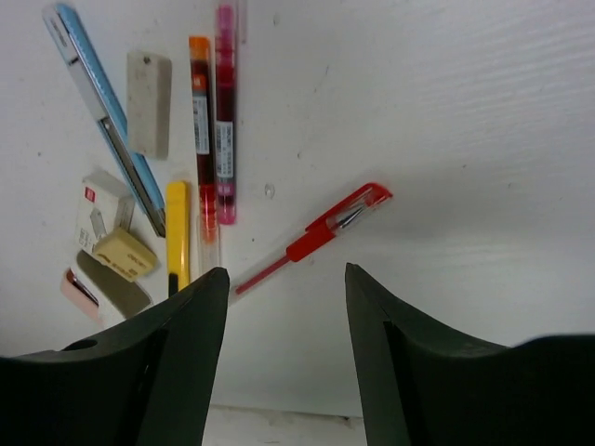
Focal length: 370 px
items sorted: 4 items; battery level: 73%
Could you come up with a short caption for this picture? Gripper over scattered stationery
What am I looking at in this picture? Two dark gripper fingers reach over a pale surface where a red pen lies near the middle, with other pens, erasers and stationery grouped on the left.
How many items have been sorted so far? So far, 4 items have been sorted.
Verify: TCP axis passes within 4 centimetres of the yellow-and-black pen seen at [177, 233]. no
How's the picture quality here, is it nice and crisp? No, it's rather dim and a little soft, with the corners fading darker.
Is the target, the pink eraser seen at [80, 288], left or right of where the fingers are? left
